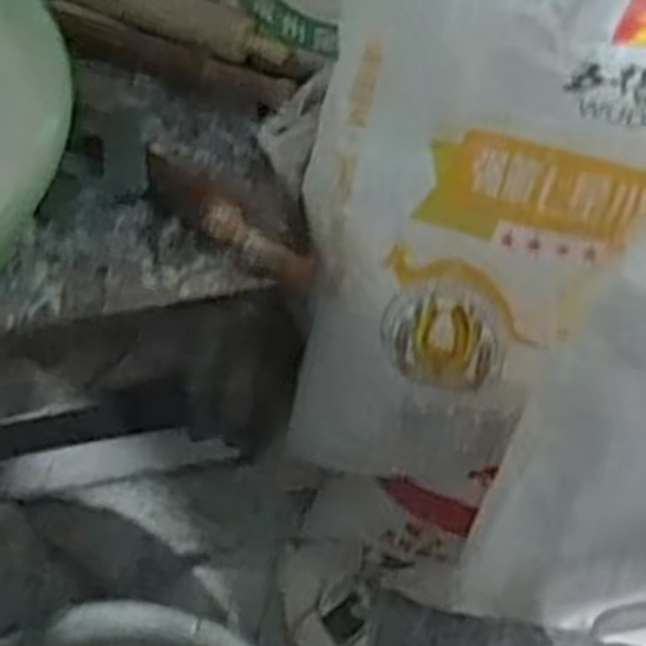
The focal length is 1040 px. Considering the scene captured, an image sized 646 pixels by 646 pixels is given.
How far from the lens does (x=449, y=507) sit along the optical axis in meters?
1.107

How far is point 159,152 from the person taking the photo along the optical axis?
91.6 cm

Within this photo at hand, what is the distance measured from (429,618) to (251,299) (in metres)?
0.489

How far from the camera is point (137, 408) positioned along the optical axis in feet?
3.865

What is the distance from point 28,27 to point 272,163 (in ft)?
0.776

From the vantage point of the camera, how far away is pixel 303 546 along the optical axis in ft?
3.912

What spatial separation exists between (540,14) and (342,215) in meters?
0.217

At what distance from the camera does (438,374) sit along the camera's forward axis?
0.892 m

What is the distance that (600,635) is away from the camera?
3.917 ft

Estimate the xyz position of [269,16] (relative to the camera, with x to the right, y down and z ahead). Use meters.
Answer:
(-0.050, -0.276, 0.938)

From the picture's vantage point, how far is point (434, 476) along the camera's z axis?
3.458 feet

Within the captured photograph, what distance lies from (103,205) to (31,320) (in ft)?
0.387

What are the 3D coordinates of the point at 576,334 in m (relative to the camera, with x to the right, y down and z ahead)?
(0.191, 0.009, 0.837)

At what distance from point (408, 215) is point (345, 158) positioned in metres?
0.070

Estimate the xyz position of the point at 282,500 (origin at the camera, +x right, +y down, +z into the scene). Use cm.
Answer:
(-5.0, 20.5, 121.2)

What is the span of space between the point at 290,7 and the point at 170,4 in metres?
0.119

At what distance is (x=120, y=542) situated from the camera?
120.7cm

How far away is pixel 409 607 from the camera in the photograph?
3.879 feet
